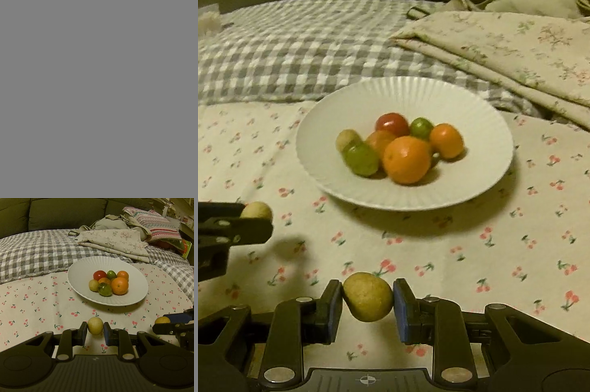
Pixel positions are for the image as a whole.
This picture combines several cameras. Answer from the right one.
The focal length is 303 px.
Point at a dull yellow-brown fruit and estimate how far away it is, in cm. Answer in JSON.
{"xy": [367, 297], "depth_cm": 12.5}
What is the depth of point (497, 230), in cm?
24.2
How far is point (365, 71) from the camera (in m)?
0.365
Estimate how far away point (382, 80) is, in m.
0.344
